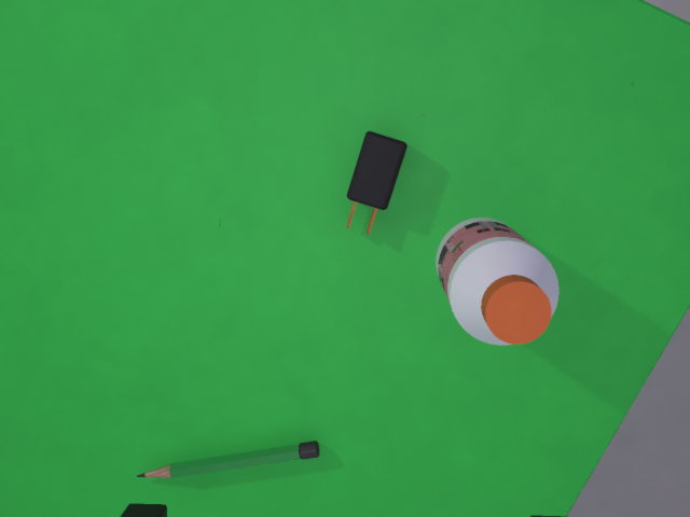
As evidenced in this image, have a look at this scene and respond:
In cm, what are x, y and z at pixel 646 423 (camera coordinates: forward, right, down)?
(129.2, 56.1, 30.8)

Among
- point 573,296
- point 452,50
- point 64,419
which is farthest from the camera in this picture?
point 64,419

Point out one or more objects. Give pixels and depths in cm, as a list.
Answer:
- charger (375, 172): 40.1 cm
- bottle (496, 282): 32.4 cm
- pencil (236, 461): 45.0 cm

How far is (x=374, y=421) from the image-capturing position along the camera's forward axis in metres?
0.45

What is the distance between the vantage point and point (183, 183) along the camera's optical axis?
0.42 meters

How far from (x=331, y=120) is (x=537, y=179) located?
0.13 m

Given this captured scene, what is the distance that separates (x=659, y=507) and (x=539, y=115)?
1182 millimetres

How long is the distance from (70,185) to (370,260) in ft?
0.62

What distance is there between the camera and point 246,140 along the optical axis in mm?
416

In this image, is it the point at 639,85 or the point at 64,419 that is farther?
the point at 64,419

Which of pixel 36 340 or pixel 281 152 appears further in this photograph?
pixel 36 340

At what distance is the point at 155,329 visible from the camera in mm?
443

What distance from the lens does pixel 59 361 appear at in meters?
0.45

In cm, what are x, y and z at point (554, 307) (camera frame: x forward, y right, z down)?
(34.9, 10.5, 2.5)

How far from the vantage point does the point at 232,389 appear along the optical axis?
1.476 feet

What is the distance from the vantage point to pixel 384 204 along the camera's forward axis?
404 millimetres

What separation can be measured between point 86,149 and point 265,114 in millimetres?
111

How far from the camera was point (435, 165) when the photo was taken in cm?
41.5
